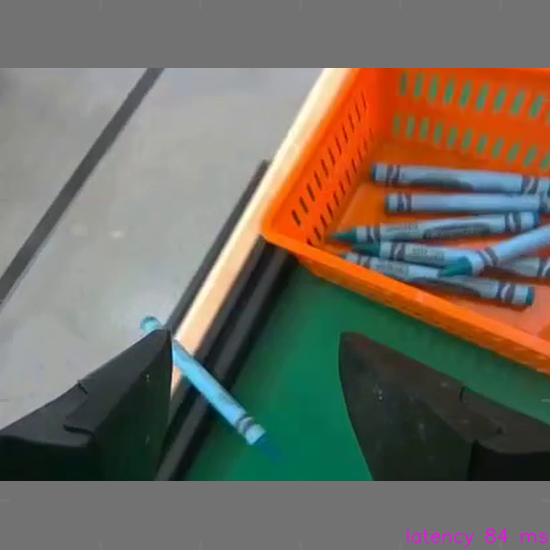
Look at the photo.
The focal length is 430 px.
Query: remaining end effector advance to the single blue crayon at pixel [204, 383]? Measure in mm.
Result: 70 mm
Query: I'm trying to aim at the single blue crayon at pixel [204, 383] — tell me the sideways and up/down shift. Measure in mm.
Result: Left by 17 mm / down by 58 mm
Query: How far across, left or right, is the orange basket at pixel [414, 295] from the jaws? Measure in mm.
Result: Right by 59 mm
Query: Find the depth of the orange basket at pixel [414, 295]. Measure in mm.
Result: 150 mm
